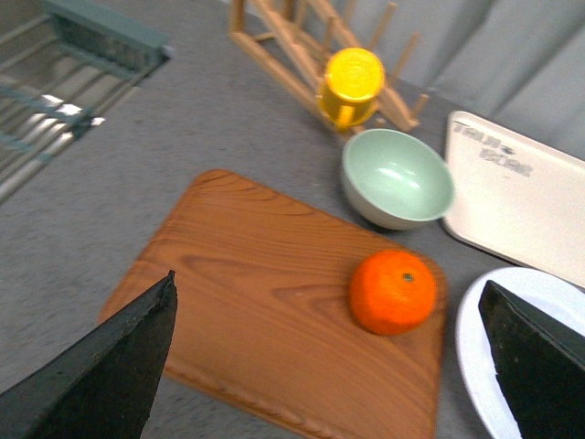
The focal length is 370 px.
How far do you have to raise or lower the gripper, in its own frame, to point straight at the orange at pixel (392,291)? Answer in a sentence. The up/down move of the end effector in its own frame that lines it up with the orange at pixel (392,291) is 13.4 cm down.
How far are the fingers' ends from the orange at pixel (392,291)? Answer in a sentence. The distance from the fingertips to the orange at pixel (392,291) is 21.9 cm.
